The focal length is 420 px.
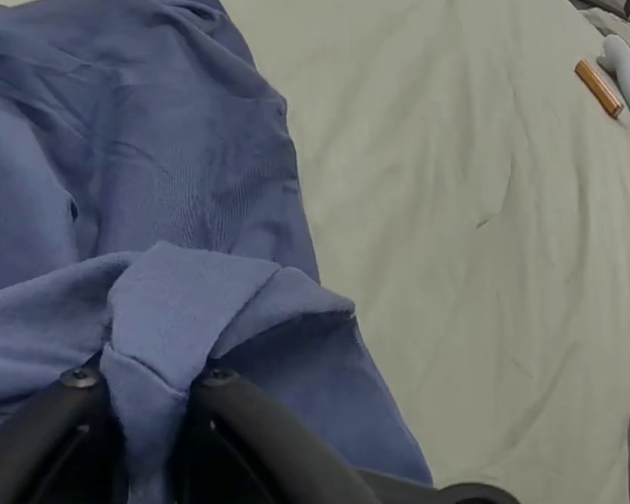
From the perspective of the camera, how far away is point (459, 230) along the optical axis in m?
0.231

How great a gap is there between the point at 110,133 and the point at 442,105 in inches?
8.74

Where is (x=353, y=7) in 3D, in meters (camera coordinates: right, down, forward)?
(0.045, -0.200, 0.325)

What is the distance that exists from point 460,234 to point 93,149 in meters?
0.192

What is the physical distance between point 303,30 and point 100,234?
217mm

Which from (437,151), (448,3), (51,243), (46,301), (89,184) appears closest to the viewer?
(46,301)

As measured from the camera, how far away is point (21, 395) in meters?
0.090

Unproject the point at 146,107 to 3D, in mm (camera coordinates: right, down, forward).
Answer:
(-75, -66, 174)

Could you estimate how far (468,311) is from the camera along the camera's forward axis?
0.208m

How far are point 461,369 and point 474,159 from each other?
0.135 meters

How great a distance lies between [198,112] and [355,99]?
0.113m

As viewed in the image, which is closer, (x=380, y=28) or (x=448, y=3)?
(x=380, y=28)

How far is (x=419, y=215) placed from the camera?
0.226m

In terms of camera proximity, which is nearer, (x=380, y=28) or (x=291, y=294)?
(x=291, y=294)

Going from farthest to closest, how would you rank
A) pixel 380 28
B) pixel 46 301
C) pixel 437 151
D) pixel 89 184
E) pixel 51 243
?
1. pixel 380 28
2. pixel 437 151
3. pixel 89 184
4. pixel 51 243
5. pixel 46 301

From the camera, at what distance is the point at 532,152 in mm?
295

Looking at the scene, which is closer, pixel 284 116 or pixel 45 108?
pixel 45 108

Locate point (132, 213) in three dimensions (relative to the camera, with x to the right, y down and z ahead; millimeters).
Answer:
(-72, -14, 157)

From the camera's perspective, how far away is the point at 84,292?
10.1cm

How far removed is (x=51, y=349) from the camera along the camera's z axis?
3.80 inches

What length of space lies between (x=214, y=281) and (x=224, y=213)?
77 millimetres

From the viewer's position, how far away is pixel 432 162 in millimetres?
250

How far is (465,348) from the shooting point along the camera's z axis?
19.8 centimetres
